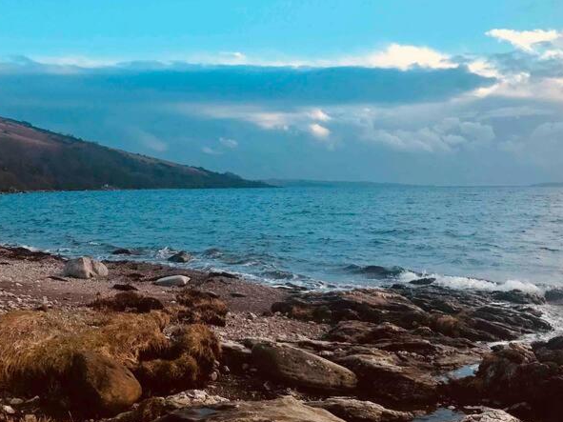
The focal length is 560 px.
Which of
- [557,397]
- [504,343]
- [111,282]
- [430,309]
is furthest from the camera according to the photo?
[111,282]

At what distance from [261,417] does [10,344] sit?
6.12m

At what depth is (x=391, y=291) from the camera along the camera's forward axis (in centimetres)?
3149

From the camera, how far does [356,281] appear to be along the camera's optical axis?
36.8m

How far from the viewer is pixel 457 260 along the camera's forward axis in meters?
46.0

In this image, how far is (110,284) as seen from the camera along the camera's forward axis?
31733 mm

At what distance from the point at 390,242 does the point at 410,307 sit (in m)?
32.3

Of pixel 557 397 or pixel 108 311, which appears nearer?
pixel 557 397

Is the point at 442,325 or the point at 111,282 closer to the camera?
the point at 442,325

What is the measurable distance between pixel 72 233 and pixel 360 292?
46.1m

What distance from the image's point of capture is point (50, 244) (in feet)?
180

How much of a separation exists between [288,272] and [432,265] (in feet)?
39.8

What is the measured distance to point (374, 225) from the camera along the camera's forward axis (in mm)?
77591

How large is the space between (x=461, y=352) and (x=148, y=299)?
41.3 feet

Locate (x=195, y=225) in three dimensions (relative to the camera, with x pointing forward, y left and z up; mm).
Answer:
(79668, 11874, -2001)

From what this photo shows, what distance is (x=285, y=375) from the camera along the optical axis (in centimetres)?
1376

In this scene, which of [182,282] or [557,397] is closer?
[557,397]

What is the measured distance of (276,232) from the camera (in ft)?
218

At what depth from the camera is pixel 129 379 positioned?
11444 mm

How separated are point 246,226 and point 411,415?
6438cm

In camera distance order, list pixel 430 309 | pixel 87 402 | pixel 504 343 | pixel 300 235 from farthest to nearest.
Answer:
pixel 300 235 > pixel 430 309 > pixel 504 343 > pixel 87 402

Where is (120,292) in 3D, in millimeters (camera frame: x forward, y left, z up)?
(27009, 7483, -3824)

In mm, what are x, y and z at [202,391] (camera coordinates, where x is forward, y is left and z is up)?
(12514, 1695, -3922)
